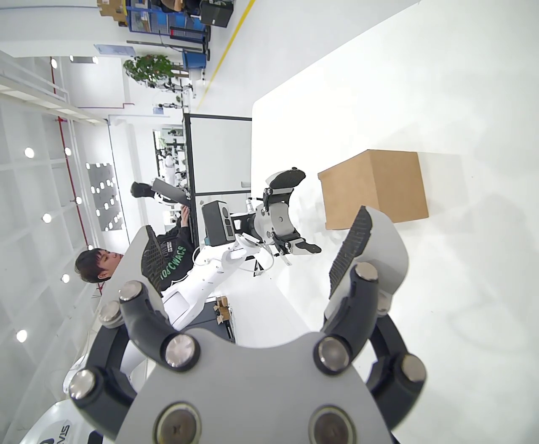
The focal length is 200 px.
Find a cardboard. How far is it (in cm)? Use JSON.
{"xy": [384, 181], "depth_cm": 21.0}
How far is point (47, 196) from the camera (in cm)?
472.3
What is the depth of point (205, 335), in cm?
6.0
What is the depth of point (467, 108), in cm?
18.0
